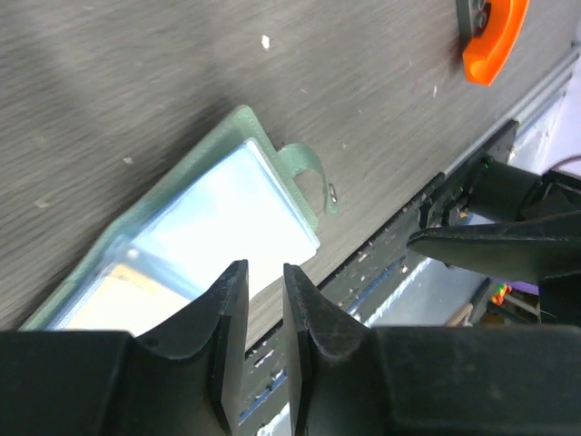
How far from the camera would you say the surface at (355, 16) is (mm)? 211
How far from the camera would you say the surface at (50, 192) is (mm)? 135
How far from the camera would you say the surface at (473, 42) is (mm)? 296
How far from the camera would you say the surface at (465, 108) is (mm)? 370
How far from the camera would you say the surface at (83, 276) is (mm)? 151
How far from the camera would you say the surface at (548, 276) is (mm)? 170
